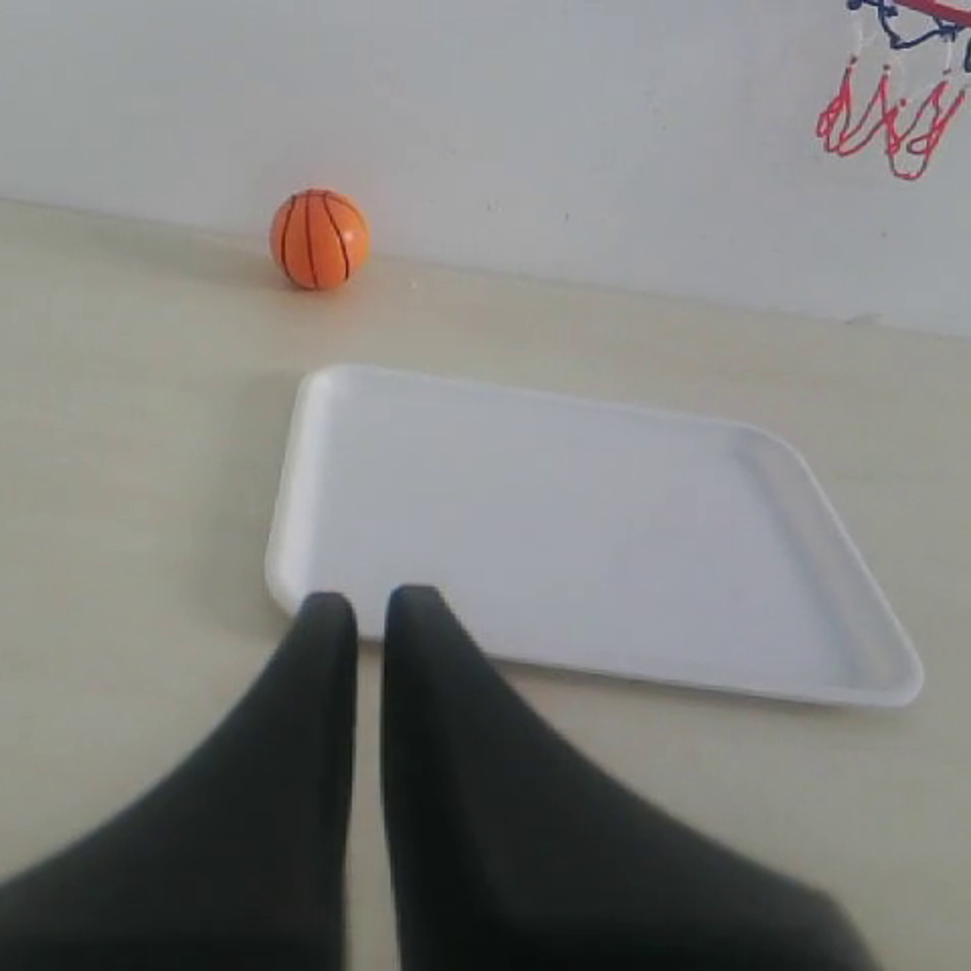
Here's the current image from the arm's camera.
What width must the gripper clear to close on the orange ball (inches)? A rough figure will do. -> 2 in
